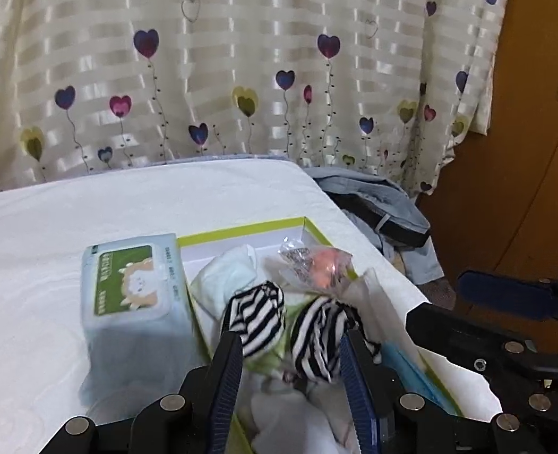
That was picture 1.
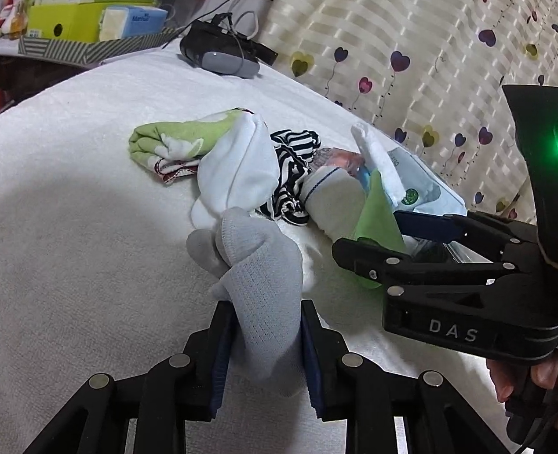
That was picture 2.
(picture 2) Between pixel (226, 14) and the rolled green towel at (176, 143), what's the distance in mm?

approximately 365 mm

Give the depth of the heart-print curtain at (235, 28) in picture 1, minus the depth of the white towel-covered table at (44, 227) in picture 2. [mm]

486 mm

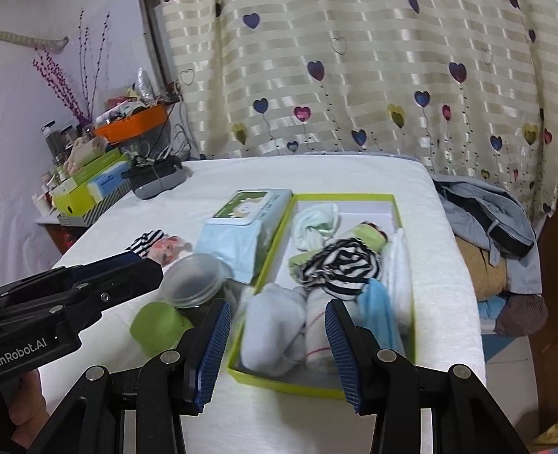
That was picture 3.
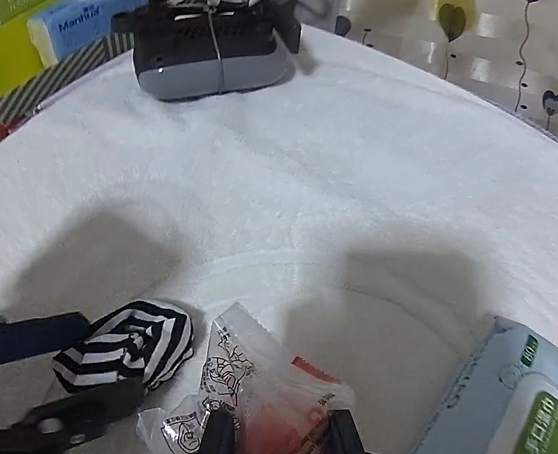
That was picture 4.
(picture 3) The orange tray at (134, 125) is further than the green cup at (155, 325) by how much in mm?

approximately 574 mm

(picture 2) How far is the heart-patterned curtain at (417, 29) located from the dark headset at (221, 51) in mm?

approximately 598 mm

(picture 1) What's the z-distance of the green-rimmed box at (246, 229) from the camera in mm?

approximately 351 mm

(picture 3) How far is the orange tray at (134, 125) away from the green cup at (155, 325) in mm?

approximately 833 mm

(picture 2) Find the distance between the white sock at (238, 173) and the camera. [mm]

approximately 152 mm

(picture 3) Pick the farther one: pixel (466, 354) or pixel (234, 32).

pixel (234, 32)

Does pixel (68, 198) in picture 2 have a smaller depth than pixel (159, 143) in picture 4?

yep

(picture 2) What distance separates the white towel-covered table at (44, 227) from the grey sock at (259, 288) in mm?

approximately 126 mm

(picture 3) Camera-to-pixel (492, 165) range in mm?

approximately 606 mm

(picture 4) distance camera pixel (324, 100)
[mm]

approximately 346 mm

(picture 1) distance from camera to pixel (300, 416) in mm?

approximately 173 mm

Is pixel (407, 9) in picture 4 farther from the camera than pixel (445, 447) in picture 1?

yep

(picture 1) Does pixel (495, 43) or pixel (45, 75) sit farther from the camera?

pixel (495, 43)

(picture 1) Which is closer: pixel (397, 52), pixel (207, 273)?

pixel (207, 273)

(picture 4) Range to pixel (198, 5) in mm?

approximately 333 mm

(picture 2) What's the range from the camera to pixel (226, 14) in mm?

approximately 348 mm

